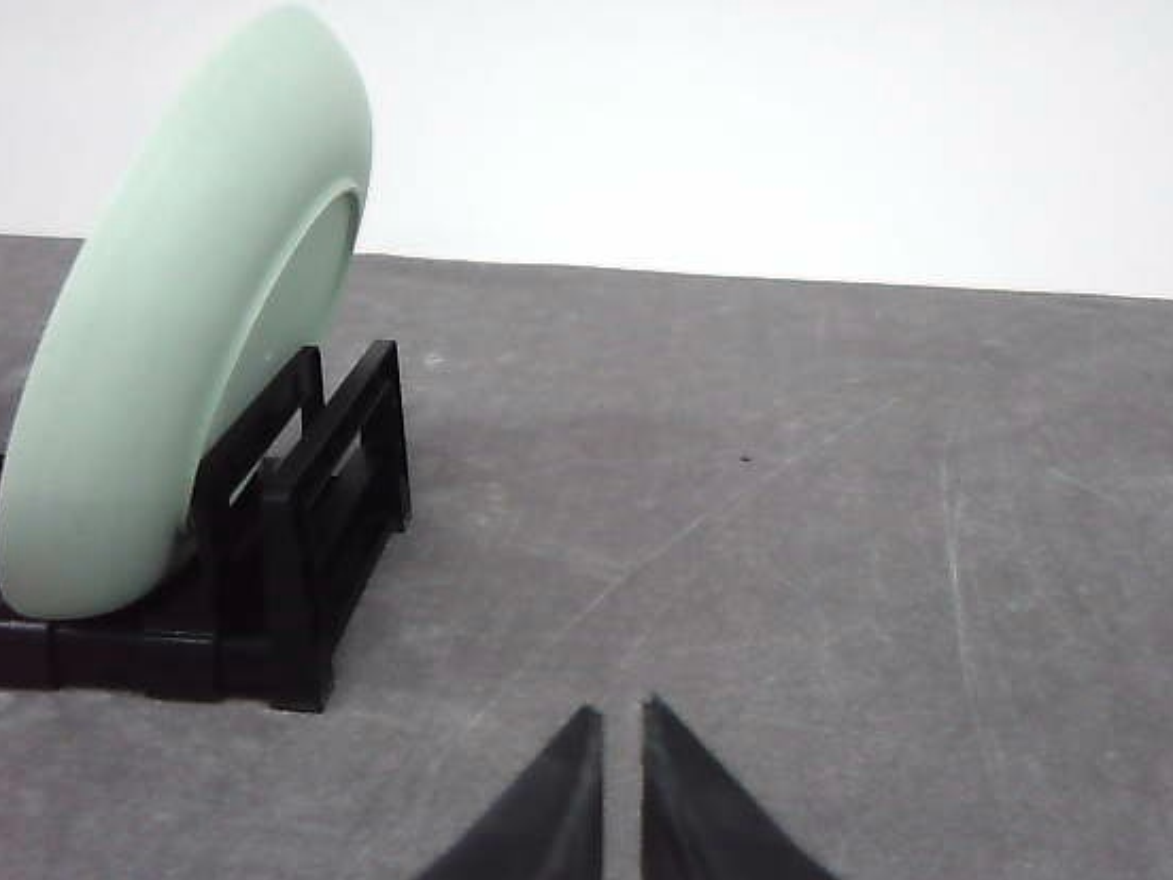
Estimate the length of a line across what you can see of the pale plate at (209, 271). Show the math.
Real size ~ 17.5 cm
Edges: (11, 602), (346, 54)
Size in pixels = sqrt((346 - 11)**2 + (602 - 54)**2) = 642 px
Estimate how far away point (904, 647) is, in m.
0.343
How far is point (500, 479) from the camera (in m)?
0.433
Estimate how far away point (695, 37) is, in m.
0.637
